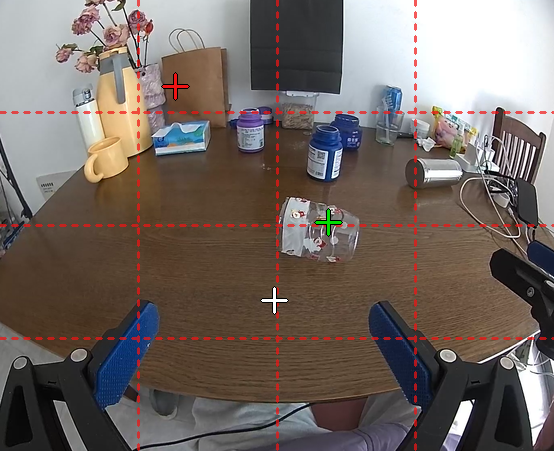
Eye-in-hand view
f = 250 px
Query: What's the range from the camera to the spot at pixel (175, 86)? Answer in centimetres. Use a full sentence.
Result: In this image, the depth of the spot at pixel (175, 86) is roughly 65.9 cm.
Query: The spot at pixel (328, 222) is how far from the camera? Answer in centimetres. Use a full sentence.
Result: The spot at pixel (328, 222) is at a depth of 28.1 cm.
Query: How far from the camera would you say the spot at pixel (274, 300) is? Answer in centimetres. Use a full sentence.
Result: The photo places the spot at pixel (274, 300) at a depth of 26.9 cm.
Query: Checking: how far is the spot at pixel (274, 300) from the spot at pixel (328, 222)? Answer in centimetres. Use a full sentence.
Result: The real-world distance between the spot at pixel (274, 300) and the spot at pixel (328, 222) is approximately 10.8 cm.
